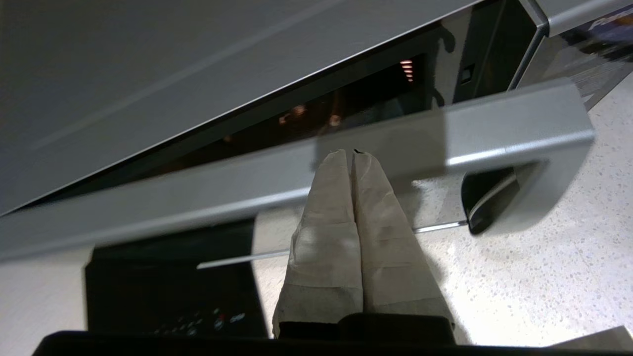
how much behind the surface at [244, 101] is the surface at [134, 71]
(in cm)
4.0
please estimate depth for the surface at [304, 50]
(in cm)
19.0
In terms of depth, which comes first from the camera: the surface at [168, 71] or the surface at [253, 317]?
surface at [168, 71]
Looking at this photo, what's the depth of the surface at [98, 60]? (in cm)
25.1
Estimate the distance from the camera to the surface at [113, 47]. (in cm)
25.0
Can you estimate how far the surface at [98, 60] is from the surface at [304, 50]? (in cm)
18.0
